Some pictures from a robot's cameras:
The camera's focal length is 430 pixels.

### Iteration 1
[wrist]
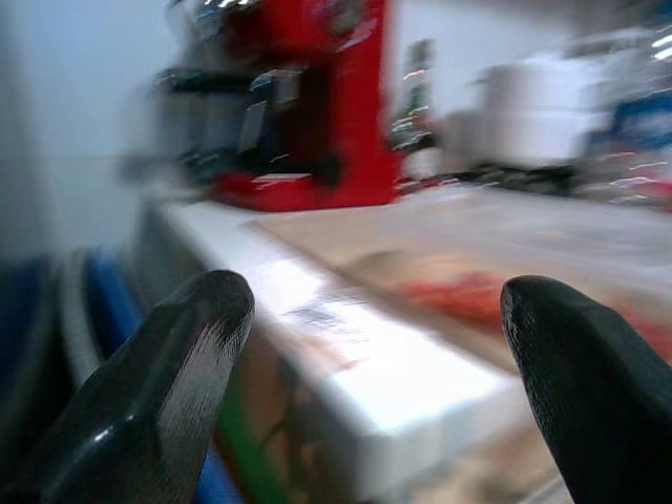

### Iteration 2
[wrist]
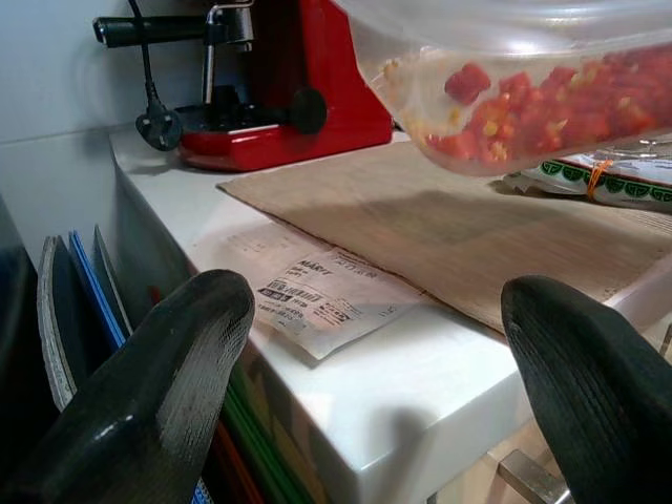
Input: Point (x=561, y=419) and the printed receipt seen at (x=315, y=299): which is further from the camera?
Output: The printed receipt seen at (x=315, y=299) is further away.
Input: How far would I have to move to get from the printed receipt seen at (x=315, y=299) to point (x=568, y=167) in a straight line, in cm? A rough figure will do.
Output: Approximately 21 centimetres.
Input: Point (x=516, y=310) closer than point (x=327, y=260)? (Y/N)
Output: Y.
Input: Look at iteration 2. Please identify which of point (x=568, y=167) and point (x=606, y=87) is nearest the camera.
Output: Pretty sure it's point (x=606, y=87).
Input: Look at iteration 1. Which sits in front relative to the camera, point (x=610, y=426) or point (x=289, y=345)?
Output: Going with point (x=610, y=426).
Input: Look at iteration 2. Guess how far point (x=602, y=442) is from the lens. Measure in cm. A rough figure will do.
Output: About 6 centimetres from the camera.
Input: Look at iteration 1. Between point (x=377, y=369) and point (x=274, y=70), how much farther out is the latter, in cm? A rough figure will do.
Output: It's 33 centimetres deeper.
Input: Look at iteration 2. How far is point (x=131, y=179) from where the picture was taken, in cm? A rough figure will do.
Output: About 48 centimetres from the camera.
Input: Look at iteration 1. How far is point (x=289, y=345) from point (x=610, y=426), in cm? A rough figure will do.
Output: My estimate is 17 centimetres.
